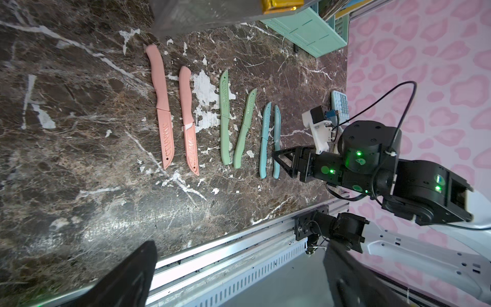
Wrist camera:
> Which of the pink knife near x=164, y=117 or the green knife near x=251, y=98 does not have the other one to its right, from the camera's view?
the green knife
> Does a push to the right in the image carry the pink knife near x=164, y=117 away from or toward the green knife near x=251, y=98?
toward
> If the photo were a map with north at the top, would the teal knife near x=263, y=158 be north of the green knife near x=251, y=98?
no
